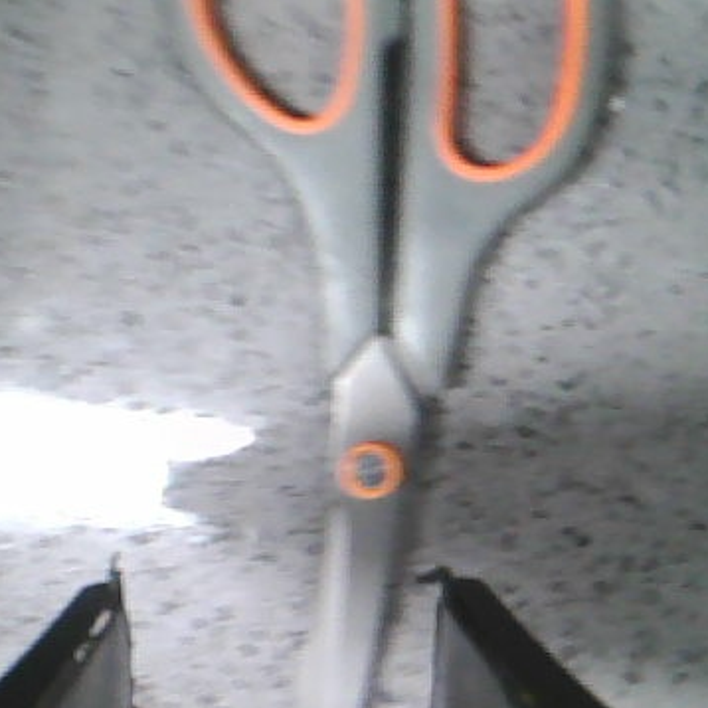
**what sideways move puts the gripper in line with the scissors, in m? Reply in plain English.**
That's 0.030 meters to the right.

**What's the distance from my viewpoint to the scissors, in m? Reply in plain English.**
Looks like 0.172 meters.

